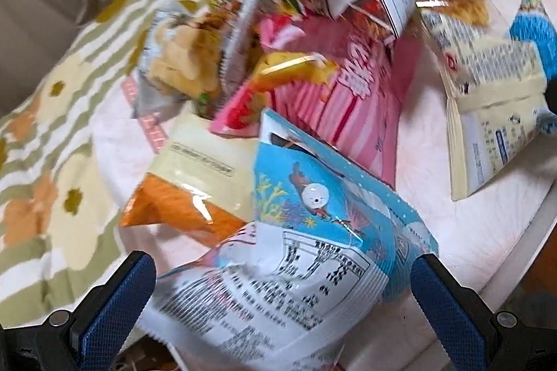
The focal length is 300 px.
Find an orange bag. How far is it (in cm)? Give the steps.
Pixel: (182, 202)
Edge pixels: (182, 233), (215, 134)
Span in the image = sqrt((215 - 182)^2 + (233 - 134)^2) = 104 px
Real span: about 6.5 cm
Depth = focal length * real span / span in the image = 300 * 6.5 / 104 = 18.8 cm
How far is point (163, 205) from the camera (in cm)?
17.5
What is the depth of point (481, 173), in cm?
16.2
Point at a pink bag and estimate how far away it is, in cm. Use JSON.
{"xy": [348, 85], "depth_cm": 16.5}
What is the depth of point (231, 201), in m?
0.167
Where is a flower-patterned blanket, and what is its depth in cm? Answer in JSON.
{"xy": [39, 143], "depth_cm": 77.7}
